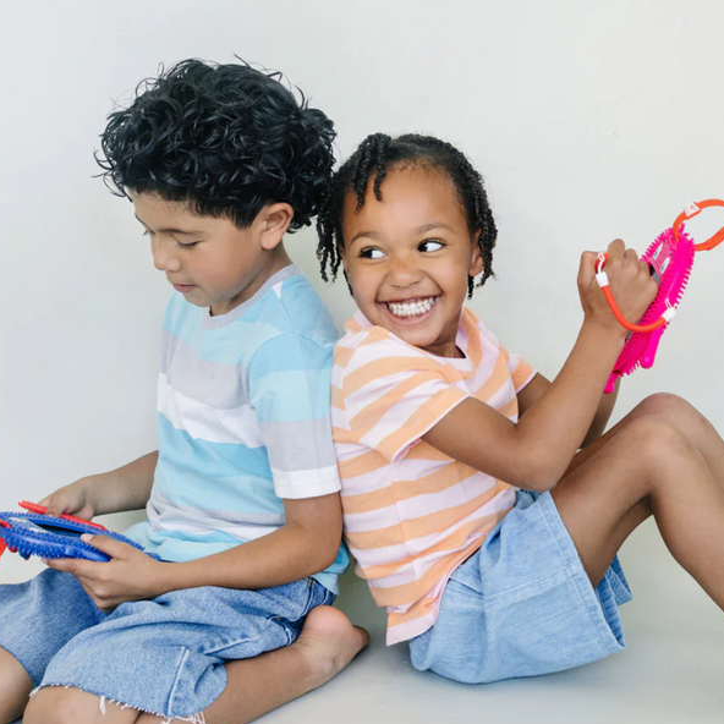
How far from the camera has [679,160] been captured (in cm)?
156

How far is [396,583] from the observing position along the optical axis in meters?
1.18

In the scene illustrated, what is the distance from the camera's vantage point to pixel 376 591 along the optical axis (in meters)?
1.23

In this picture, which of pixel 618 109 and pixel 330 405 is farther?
pixel 618 109

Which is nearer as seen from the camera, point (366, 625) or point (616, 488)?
point (616, 488)

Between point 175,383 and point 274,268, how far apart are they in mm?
195

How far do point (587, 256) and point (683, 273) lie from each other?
0.35 feet

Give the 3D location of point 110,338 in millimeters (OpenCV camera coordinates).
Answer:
(-389, -37, 1575)

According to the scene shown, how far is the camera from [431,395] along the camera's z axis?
1089 mm

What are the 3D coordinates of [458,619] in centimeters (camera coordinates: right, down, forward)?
(11, 29, 114)

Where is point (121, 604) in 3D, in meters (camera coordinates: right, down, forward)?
(-0.27, 0.27, 1.14)

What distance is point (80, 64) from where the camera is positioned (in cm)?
153

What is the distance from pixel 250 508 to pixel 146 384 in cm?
43

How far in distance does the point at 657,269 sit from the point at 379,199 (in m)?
0.32

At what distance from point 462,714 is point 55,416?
797mm

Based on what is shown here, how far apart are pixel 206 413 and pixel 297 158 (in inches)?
12.9

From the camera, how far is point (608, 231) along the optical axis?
157 cm

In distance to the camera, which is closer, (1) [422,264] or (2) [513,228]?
(1) [422,264]

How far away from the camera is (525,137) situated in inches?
61.5

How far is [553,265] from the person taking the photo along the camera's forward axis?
1.58 meters

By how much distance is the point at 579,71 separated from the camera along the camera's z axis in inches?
60.9
